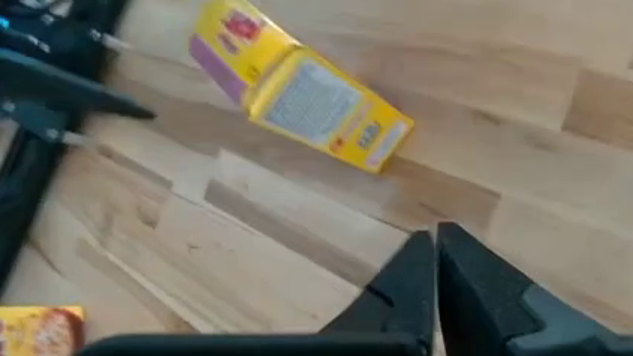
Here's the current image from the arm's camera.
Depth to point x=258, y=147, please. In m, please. 0.392
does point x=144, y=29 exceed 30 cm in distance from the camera Yes
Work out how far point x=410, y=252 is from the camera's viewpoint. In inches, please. 3.4
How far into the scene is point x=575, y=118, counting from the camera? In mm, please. 252
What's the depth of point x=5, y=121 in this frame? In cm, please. 64.1
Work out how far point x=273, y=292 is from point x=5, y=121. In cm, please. 47.1
